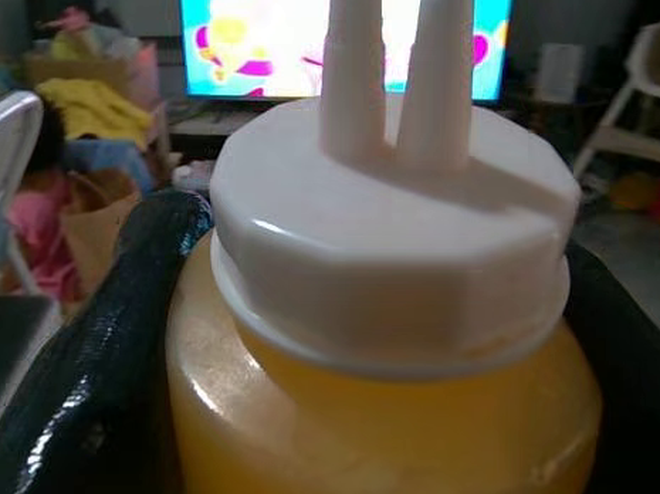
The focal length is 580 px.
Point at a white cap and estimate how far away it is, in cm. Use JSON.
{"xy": [437, 293], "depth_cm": 5.6}
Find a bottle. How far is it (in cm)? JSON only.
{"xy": [355, 276], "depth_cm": 5.5}
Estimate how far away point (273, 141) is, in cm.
6.5
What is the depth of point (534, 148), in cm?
6.9
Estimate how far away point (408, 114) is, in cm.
6.2
